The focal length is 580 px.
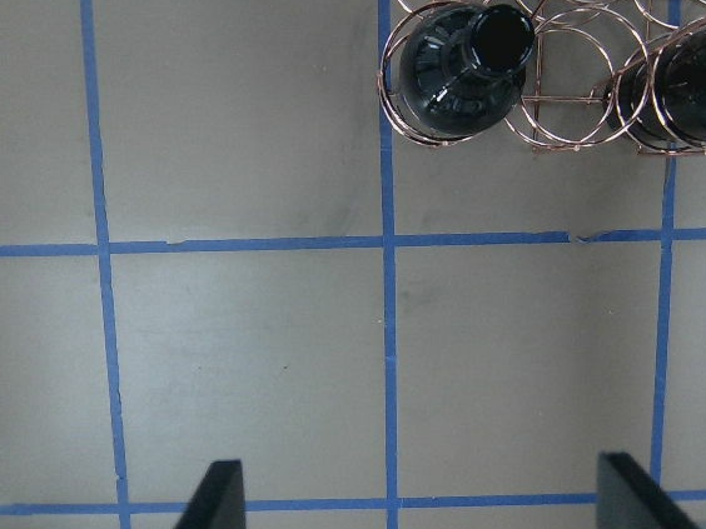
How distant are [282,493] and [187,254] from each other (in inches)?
9.14

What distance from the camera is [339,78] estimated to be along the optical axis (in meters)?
0.47

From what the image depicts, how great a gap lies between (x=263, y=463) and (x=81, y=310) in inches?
8.22

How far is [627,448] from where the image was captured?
51.2cm

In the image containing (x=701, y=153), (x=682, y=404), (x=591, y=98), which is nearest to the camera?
(x=701, y=153)

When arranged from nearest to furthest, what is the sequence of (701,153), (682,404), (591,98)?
(701,153) < (591,98) < (682,404)

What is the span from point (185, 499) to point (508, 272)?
0.36 metres

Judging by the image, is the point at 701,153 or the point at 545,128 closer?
the point at 701,153

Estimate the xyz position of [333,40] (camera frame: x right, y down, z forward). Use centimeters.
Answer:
(-1.6, -18.3, 47.0)

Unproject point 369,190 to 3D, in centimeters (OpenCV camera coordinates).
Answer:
(1.4, -6.2, 48.7)

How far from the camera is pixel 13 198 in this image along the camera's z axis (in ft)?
1.65

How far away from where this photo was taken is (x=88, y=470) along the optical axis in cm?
53.7

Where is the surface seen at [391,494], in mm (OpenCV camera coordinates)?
(35, 209, 528)

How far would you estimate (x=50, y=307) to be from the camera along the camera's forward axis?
0.52 m

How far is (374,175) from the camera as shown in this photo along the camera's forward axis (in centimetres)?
48.5

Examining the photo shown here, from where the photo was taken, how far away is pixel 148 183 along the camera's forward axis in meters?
0.49

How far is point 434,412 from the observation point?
0.52 m

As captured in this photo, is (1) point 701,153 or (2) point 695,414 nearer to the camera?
(1) point 701,153

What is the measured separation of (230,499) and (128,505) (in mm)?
474

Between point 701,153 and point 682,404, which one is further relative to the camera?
point 682,404

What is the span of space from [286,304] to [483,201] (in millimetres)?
191

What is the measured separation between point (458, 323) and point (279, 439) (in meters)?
0.19

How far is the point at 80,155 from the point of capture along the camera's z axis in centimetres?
49.4
